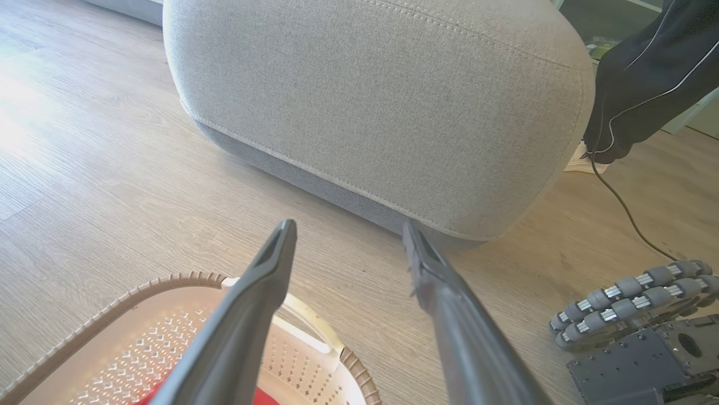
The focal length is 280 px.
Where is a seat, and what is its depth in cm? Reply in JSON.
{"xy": [382, 101], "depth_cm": 30.6}
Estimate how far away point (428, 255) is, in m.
0.088
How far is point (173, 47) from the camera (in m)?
0.381
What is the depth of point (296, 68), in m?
0.326
